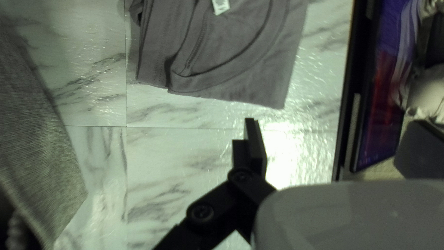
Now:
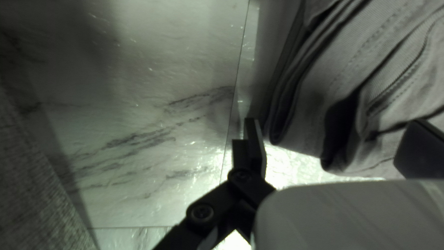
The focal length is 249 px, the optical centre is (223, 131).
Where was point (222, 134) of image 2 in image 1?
[123, 77]
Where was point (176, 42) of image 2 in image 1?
[93, 35]
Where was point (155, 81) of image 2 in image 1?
[85, 53]
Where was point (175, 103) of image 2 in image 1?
[96, 63]
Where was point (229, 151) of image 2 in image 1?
[128, 86]
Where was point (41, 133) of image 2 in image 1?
[39, 79]
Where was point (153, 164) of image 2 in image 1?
[90, 93]
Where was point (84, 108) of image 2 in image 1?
[55, 67]
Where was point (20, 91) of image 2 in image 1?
[29, 61]
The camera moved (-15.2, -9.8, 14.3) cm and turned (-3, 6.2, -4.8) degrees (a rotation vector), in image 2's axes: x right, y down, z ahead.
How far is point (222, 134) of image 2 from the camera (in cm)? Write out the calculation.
Same point in image 1: (123, 77)
Lens distortion: small
Corrected for the turn = (123, 77) rotated by (3, -6.2, 4.8) degrees = (94, 50)
Parallax in x = 94 - 222 = -128 px
Pixels from centre = 94 - 223 = -129 px
Depth = (focal length * move right - pixels from centre * move ahead) / parallax = (249 * (-15.2) - (-129) * 14.3) / (-128) = (-3784.8 - (-1844.7)) / (-128) = -1940.1 / (-128) = 15.2 cm
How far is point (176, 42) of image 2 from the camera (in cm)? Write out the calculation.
Same point in image 1: (93, 35)
Lens distortion: small
Corrected for the turn = (93, 35) rotated by (3, -6.2, 4.8) degrees = (63, 0)
Parallax in x = 63 - 176 = -113 px
Pixels from centre = 63 - 223 = -160 px
Depth = (focal length * move right - pixels from centre * move ahead) / parallax = (249 * (-15.2) - (-160) * 14.3) / (-113) = (-3784.8 - (-2288)) / (-113) = -1496.8 / (-113) = 13.2 cm
